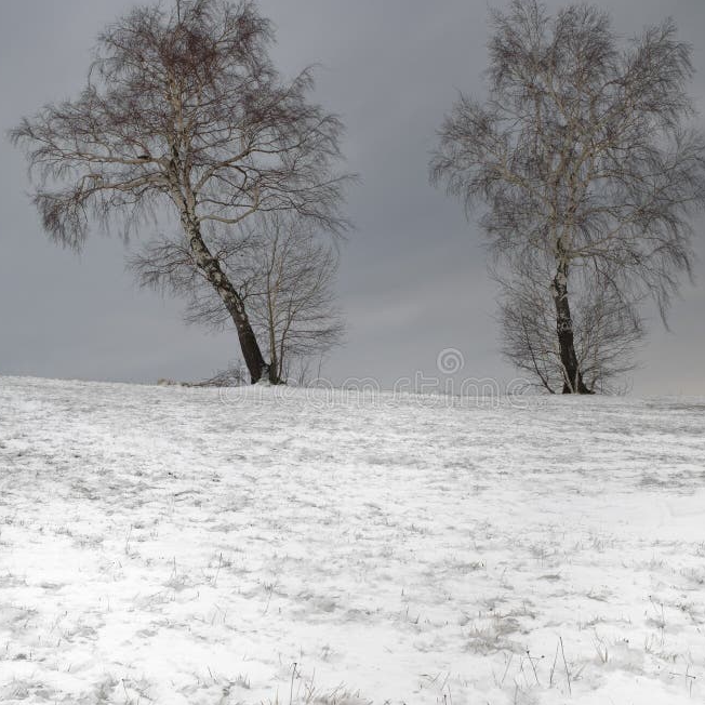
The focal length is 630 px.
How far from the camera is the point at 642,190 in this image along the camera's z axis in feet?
63.0

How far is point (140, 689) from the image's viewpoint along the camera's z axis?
3269 mm

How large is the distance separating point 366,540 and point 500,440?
17.0 ft

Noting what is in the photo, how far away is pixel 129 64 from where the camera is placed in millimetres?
20294

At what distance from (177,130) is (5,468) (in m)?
14.8

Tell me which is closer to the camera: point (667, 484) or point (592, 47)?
point (667, 484)

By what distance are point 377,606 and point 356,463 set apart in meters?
4.20

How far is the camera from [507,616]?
169 inches

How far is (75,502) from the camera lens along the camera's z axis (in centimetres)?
645

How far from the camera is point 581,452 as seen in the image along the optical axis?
9.61m

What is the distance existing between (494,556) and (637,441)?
6.19 metres

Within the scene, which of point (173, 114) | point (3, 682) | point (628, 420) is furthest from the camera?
point (173, 114)

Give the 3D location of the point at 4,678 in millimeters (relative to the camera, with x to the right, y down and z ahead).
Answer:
(-1814, 1707, 3327)

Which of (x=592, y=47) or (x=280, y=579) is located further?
(x=592, y=47)

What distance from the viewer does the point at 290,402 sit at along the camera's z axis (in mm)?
13986

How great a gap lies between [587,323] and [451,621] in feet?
73.7

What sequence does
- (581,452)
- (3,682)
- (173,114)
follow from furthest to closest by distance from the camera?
(173,114), (581,452), (3,682)

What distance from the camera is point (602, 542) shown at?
228 inches

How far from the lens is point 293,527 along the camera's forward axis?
20.0 ft

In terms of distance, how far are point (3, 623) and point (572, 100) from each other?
21426 millimetres

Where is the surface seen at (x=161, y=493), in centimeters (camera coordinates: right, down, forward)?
(-207, 154, 694)

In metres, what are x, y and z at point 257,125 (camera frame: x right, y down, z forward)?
(-2.79, -6.72, 19.24)

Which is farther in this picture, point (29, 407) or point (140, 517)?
point (29, 407)
